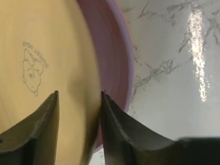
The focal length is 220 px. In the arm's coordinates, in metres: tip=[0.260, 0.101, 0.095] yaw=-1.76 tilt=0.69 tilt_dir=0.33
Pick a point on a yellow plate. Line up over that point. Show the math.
Yellow plate: at (18, 44)
Going straight down, the gripper lands at: (110, 66)
Error right in the image ≈ -0.081 m
Error up in the image ≈ 0.024 m
Image right, in the arm's axes = (cos(yaw), sin(yaw)) = (cos(-1.76), sin(-1.76)) = (-0.188, -0.982)
Image up, in the arm's axes = (-sin(yaw), cos(yaw)) = (0.982, -0.188)
Move = error right × image right + error up × image up = -0.081 × (-0.188, -0.982) + 0.024 × (0.982, -0.188) = (0.039, 0.075) m
Goal = tip + move = (0.260, 0.101) + (0.039, 0.075) = (0.299, 0.176) m
Distance to move = √(0.039² + 0.075²) = 0.085 m
Lined up before moving (within 0.02 m)? 0.085 ≥ 0.02, so no
